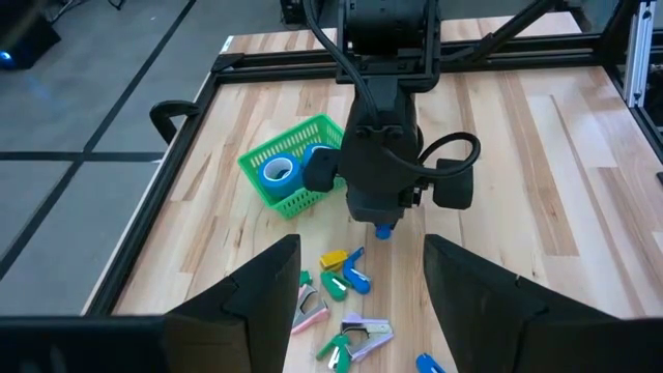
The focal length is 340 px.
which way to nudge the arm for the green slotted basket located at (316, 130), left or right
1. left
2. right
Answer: 1. left
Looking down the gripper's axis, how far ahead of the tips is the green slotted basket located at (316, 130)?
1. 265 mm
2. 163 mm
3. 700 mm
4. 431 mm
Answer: 4. 431 mm
